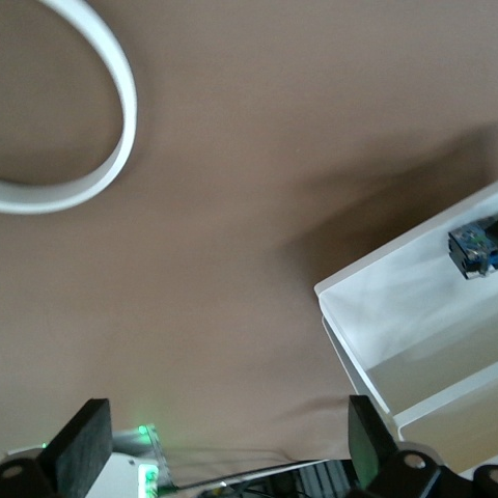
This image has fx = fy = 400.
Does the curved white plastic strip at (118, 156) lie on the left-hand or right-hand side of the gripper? My answer: left.
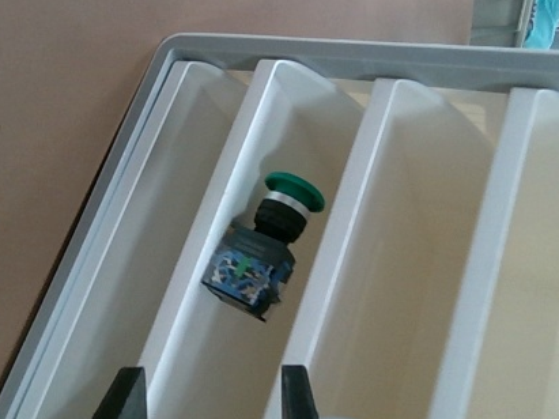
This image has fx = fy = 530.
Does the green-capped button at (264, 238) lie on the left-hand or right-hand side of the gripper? My answer: right.
